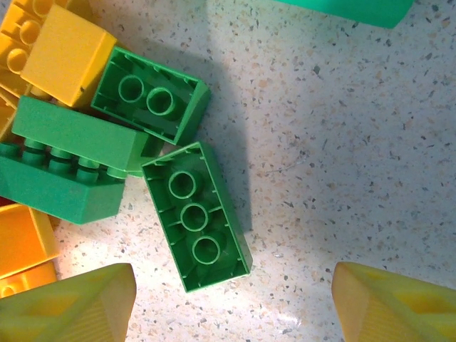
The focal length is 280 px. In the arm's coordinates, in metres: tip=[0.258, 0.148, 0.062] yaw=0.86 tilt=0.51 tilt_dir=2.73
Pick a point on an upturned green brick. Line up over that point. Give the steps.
Upturned green brick: at (196, 217)
Spot straight below the gripper: (245, 251)
Offset right in the image ≈ -0.024 m
Offset up in the image ≈ 0.014 m
Image right, in the arm's axes = (cos(yaw), sin(yaw)) = (cos(0.86), sin(0.86)) = (0.652, 0.758)
Image up, in the arm's axes = (-sin(yaw), cos(yaw)) = (-0.758, 0.652)
Move = offset right · image right + offset up · image up = -0.024 · (0.652, 0.758) + 0.014 · (-0.758, 0.652) = (-0.026, -0.009) m
Target = tip + move = (0.258, 0.148) + (-0.026, -0.009) = (0.232, 0.139) m
Distance to move = √((-0.026)² + (-0.009)²) = 0.028 m
Lined up already (within 0.02 m)? 0.028 ≥ 0.02, so no
